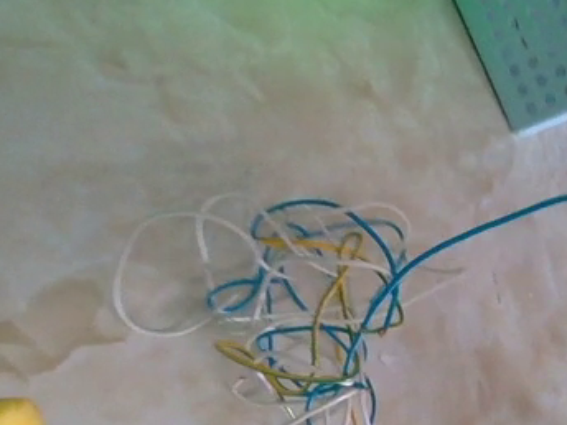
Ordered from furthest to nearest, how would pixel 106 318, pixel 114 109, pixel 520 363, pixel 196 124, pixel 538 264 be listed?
pixel 538 264
pixel 520 363
pixel 196 124
pixel 114 109
pixel 106 318

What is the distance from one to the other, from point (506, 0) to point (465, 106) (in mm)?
81

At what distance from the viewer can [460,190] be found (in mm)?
404

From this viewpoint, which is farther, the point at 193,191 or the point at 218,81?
the point at 218,81

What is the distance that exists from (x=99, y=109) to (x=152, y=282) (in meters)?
0.071

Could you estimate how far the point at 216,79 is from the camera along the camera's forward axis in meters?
0.304

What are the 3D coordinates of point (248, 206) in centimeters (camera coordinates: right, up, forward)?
(-1.5, 0.3, 29.3)

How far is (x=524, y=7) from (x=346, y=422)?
307 mm

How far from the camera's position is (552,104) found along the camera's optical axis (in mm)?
438

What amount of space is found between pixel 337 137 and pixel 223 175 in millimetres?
80

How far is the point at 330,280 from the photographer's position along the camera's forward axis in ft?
1.020

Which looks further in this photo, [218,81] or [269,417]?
[218,81]

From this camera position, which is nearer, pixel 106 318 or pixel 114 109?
pixel 106 318

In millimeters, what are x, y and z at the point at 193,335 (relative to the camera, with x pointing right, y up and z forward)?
(-34, -47, 257)

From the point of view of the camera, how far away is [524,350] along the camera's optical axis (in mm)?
396

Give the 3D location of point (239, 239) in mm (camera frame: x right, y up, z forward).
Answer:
(-18, -12, 285)

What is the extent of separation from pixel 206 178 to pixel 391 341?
124 mm

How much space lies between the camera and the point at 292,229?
12.00 inches

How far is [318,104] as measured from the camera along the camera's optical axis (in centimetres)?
34.3

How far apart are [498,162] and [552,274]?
9.0 cm

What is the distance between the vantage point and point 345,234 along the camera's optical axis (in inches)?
12.82

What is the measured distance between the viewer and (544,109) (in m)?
0.444

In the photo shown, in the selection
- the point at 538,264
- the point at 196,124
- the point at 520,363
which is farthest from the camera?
the point at 538,264
